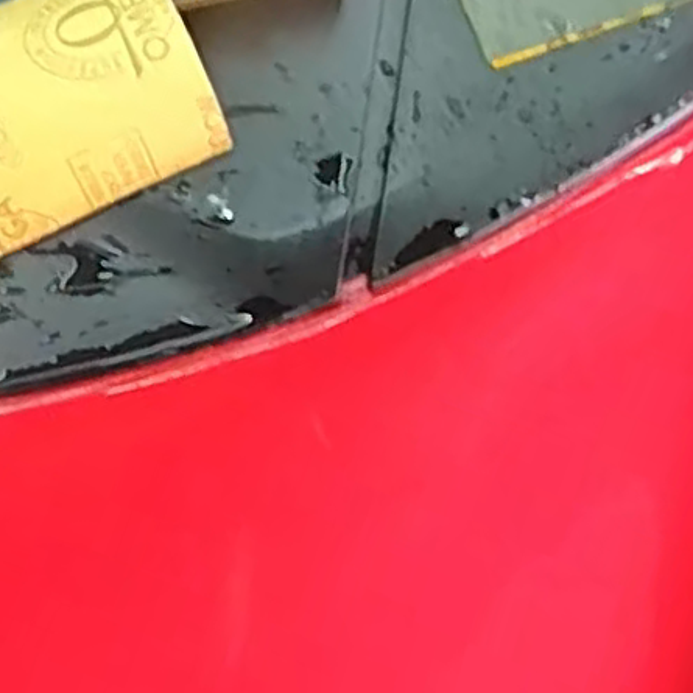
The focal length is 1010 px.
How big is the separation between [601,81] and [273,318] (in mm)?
164

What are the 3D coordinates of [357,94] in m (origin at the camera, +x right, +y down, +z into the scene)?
(0.004, -0.100, 0.399)

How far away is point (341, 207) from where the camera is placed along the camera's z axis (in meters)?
0.39

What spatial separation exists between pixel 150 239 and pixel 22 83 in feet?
0.24

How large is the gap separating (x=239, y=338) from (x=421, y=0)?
156mm

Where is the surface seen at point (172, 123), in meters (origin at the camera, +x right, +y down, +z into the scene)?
(-0.065, -0.083, 0.367)

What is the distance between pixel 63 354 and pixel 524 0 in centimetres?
23.1

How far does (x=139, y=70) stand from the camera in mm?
357

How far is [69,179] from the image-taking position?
0.36m

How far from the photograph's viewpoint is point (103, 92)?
356mm

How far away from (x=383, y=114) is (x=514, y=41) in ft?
0.20

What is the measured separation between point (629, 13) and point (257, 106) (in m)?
0.16

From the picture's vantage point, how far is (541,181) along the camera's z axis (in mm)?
410

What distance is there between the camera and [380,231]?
392 millimetres

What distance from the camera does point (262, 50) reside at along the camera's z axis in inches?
15.64

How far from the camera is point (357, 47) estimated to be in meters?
0.40

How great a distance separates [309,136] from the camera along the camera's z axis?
392 millimetres

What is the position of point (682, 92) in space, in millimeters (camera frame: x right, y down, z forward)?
(136, -104, 430)
